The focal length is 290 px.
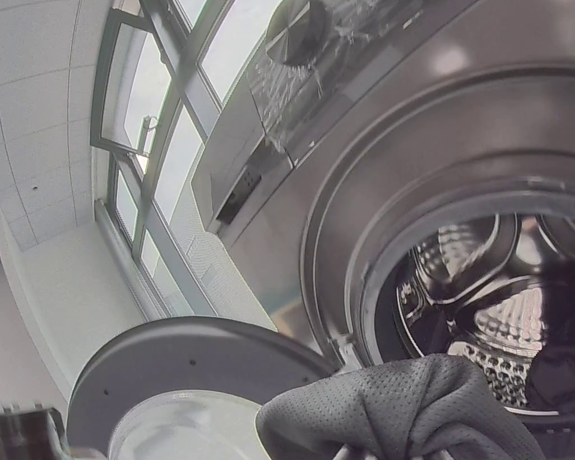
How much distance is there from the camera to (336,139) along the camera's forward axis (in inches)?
8.96

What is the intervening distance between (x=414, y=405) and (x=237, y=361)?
0.287 meters

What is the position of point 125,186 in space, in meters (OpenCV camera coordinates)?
(-1.625, -0.453, 2.897)

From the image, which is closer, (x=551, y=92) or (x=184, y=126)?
(x=551, y=92)

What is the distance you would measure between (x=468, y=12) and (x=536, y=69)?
0.170 ft

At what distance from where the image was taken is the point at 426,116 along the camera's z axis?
0.173 metres

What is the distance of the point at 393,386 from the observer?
0.214 feet

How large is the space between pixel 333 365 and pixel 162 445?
23.3 cm

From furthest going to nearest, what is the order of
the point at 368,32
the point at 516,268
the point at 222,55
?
the point at 222,55 > the point at 516,268 > the point at 368,32

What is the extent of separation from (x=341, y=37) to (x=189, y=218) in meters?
2.308

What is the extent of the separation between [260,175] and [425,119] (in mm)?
177

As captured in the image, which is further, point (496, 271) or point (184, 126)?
point (184, 126)

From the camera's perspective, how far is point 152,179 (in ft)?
8.666

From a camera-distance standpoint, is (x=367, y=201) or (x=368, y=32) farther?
(x=367, y=201)

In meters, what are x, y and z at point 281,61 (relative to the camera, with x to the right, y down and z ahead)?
(-0.012, -0.132, 0.221)

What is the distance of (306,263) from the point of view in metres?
0.314

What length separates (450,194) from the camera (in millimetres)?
179

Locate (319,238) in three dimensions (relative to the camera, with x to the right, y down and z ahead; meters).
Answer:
(0.031, 0.008, 0.287)

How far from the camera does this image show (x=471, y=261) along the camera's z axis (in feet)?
1.468

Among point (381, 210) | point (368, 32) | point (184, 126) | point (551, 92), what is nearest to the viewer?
point (551, 92)

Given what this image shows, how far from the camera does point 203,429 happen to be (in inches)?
11.23

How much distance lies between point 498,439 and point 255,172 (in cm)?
29.7

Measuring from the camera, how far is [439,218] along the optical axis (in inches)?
7.34
